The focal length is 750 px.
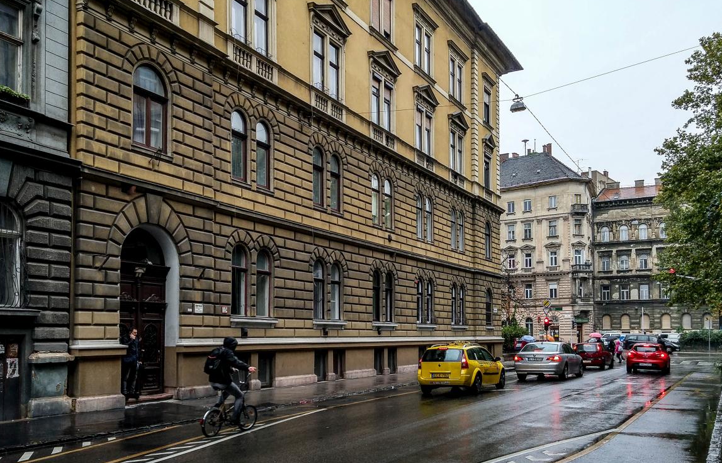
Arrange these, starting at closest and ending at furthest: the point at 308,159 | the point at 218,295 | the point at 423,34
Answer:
the point at 218,295, the point at 308,159, the point at 423,34

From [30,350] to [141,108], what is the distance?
6974mm

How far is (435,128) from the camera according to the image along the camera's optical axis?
39.0 m

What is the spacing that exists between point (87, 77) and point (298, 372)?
1234 cm

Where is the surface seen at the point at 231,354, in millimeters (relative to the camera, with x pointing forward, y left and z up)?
(14085, 2418, -2306)

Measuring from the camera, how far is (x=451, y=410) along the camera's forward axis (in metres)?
18.2

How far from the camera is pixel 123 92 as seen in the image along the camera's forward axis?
18599mm

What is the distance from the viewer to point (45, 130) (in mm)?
16520

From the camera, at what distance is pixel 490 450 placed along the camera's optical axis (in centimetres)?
1211

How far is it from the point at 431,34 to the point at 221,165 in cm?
2006

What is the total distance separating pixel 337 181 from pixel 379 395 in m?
9.68

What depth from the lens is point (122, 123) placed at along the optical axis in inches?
728

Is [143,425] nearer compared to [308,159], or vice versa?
[143,425]

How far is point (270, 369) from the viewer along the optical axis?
24292 millimetres

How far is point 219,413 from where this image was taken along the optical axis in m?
14.0

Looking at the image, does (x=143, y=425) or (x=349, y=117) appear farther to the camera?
(x=349, y=117)

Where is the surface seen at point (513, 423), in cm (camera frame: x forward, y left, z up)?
(1574, -319, -402)

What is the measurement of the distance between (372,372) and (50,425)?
1763cm

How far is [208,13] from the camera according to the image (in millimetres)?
21650

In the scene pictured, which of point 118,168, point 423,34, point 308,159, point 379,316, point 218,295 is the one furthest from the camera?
point 423,34

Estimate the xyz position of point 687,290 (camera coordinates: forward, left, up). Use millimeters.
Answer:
(34337, -14941, -2721)

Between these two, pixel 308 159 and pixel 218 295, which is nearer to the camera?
pixel 218 295

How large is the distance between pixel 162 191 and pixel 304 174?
7833mm
